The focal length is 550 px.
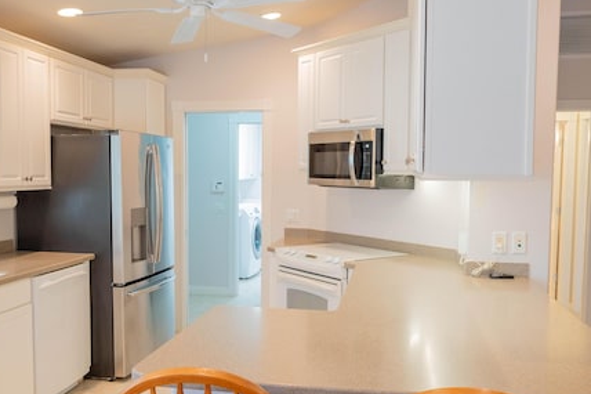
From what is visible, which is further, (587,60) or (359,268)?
(587,60)

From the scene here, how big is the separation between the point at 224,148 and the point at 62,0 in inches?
126

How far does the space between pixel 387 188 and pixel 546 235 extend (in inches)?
54.5

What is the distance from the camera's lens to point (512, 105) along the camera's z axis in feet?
6.26

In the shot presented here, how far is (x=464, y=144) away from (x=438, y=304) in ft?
2.18

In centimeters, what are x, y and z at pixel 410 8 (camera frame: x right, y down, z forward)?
(51, -83, 246)

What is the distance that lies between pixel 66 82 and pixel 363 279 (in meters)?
2.62

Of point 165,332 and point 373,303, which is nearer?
point 373,303

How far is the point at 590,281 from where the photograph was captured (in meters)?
4.72

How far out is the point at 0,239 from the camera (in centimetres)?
375

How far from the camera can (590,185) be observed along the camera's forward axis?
15.5 feet

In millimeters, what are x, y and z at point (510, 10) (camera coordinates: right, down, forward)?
(734, -636, 1898)

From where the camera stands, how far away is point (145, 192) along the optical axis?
3.94 metres

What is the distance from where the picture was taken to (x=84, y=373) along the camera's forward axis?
3670mm

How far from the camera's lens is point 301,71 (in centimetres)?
405

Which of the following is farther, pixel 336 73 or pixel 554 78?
pixel 336 73

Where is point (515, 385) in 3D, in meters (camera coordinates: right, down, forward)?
(0.55, 0.47, 1.36)

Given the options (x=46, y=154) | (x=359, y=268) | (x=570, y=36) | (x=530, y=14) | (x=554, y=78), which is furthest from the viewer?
(x=570, y=36)

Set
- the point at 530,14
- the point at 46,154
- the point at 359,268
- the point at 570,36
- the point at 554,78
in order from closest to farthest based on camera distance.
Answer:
the point at 530,14 < the point at 554,78 < the point at 359,268 < the point at 46,154 < the point at 570,36

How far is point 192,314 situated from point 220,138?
204 cm

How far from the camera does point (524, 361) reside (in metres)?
1.53

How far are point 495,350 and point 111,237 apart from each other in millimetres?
2800

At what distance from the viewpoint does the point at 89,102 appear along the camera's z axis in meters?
4.23
